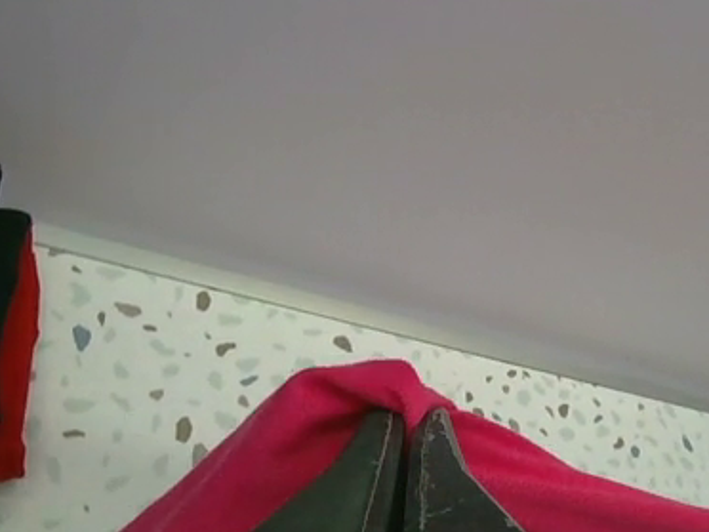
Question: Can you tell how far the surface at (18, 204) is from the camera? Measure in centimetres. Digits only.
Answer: 62.3

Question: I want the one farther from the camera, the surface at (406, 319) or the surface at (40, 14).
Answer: surface at (406, 319)

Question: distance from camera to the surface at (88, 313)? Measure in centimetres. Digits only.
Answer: 59.6

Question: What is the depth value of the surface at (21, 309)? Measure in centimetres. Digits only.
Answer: 53.2

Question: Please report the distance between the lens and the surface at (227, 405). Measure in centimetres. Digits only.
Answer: 59.8

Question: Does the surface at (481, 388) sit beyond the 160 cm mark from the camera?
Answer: no

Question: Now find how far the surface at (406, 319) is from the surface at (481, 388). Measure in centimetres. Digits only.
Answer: 10.0

